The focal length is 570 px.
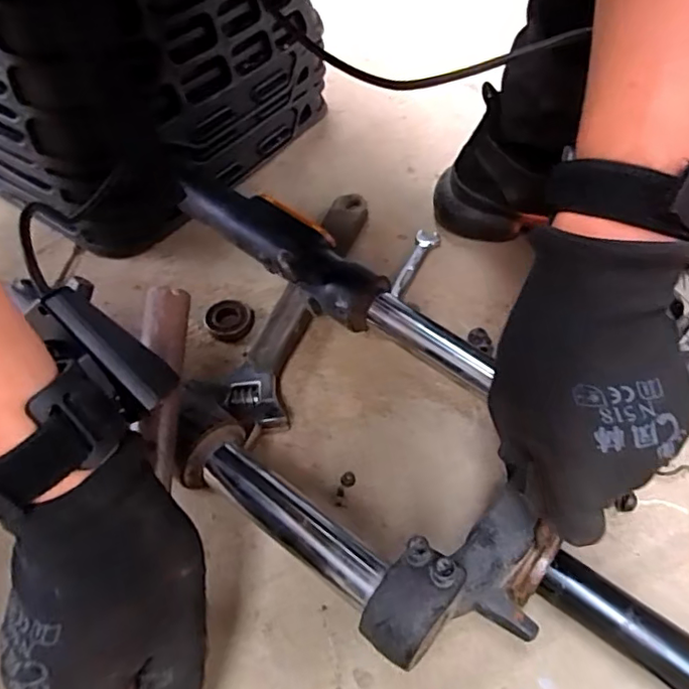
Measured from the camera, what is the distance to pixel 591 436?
0.22 meters

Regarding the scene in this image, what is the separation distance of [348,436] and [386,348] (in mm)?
81

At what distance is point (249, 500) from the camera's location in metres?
0.32

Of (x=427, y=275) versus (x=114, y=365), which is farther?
(x=427, y=275)

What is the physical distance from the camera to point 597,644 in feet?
0.98

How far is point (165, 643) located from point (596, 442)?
0.20 m

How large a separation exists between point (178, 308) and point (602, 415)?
23.7 cm

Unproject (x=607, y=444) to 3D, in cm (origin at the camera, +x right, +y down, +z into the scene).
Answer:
(10.6, 4.0, 21.7)

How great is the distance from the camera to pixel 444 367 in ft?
1.17

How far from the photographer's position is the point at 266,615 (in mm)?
324

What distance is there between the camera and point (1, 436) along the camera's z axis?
221 millimetres

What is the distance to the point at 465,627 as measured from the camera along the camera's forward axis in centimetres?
31.1

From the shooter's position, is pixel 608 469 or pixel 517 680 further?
pixel 517 680

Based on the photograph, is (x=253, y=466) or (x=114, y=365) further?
(x=253, y=466)

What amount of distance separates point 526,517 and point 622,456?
9.2 cm

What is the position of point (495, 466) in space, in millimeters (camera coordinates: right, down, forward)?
(100, 80, 366)

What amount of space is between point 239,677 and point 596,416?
226 millimetres

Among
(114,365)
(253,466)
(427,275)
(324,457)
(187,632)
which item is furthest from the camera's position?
(427,275)

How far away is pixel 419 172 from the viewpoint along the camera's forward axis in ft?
1.92

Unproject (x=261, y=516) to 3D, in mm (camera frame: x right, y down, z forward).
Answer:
(-41, 90, 309)

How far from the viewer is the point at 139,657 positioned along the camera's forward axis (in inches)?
9.84

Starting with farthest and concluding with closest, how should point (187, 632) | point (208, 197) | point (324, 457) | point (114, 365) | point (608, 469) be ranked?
point (208, 197) → point (324, 457) → point (114, 365) → point (187, 632) → point (608, 469)

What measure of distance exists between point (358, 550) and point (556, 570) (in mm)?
107
